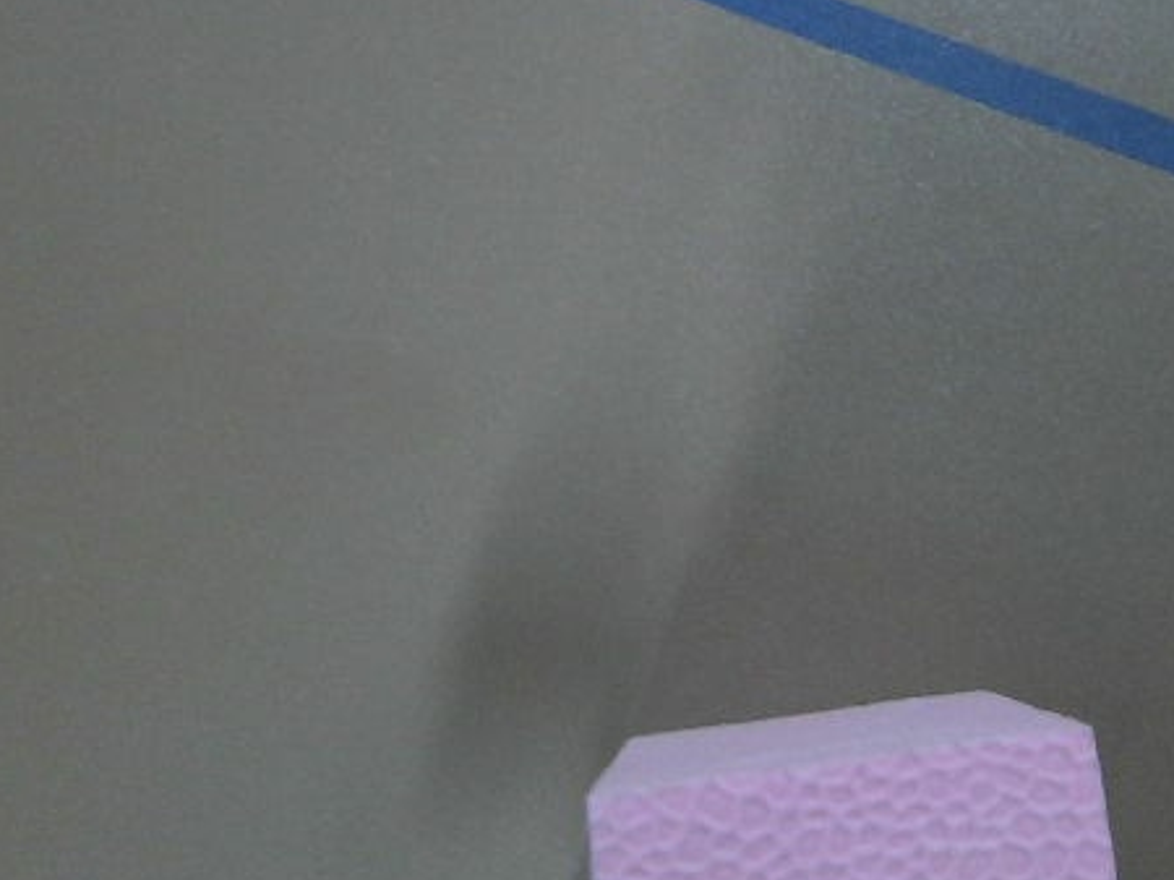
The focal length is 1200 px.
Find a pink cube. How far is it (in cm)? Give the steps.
Location: (859, 852)
Endpoints: (588, 834), (1110, 834)
Span in pixels = 1110 - 588 = 522 px
Real span ~ 6.2 cm
Distance from the camera = focal length * real span / span in pixels = 1200 * 6.2 / 522 = 14.3 cm
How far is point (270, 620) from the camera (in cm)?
20.6
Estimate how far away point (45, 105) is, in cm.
22.2
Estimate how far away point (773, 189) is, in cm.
22.2
